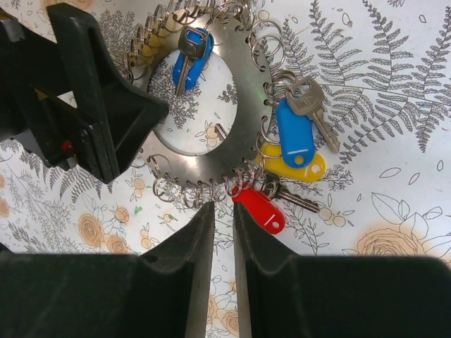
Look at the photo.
If something struck the blue tag at 294,127 on its right as seen in the photo, would the blue tag at 294,127 move toward the middle or the edge of the frame?

The middle.

Hit the blue tag at 294,127 from its right side, as seen in the image: would it move toward the picture's middle?

Yes.

If you flipped this picture across its horizontal axis, on which side of the blue-headed key at 196,42 would the plain silver key at 275,189 be: right or left?

Right.

From the camera's view, can you rule out the blue-headed key at 196,42 being to the left of the plain silver key at 275,189?

No.

Which of the blue tag at 294,127 or the plain silver key at 275,189 survives longer if the picture is cropped upward from its bottom?

The blue tag.

